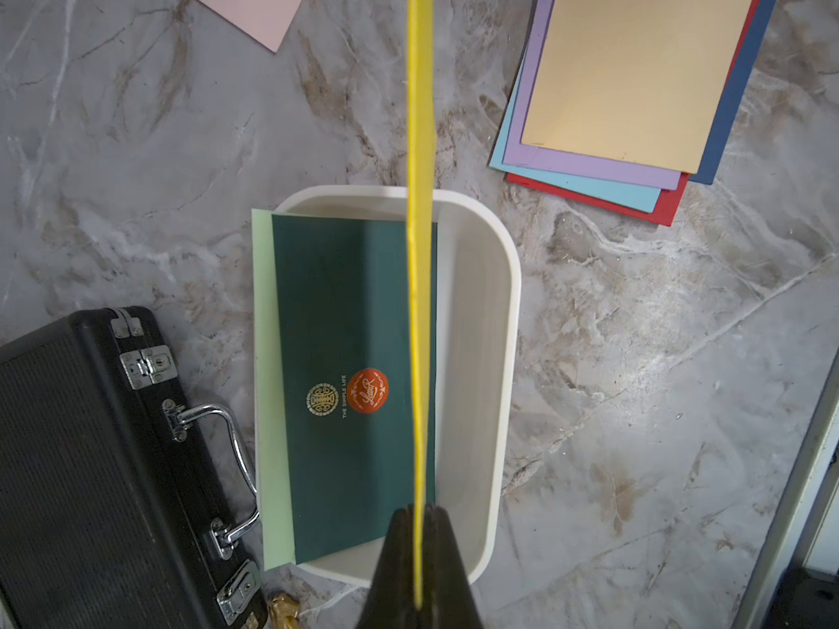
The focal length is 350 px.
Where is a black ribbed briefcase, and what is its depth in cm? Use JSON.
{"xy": [68, 446], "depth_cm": 26.4}
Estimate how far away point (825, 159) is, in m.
0.22
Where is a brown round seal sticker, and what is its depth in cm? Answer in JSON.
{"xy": [369, 383], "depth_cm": 24.3}
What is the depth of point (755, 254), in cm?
23.1
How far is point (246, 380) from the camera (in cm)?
30.6
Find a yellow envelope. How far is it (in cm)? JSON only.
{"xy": [635, 62], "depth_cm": 22.6}
